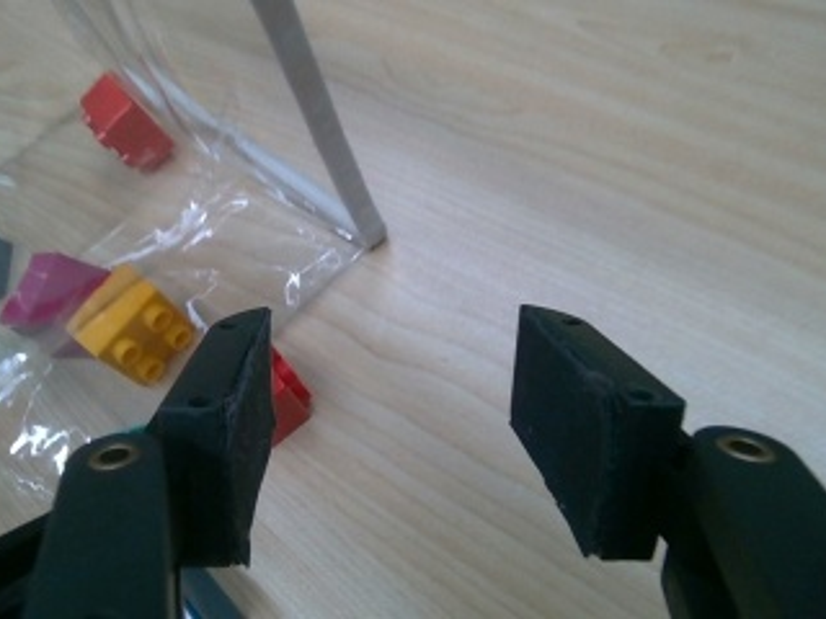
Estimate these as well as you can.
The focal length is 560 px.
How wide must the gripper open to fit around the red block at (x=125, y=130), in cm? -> I'd say 2.4 centimetres.
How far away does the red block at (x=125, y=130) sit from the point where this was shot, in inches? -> The red block at (x=125, y=130) sits about 9.7 inches away.
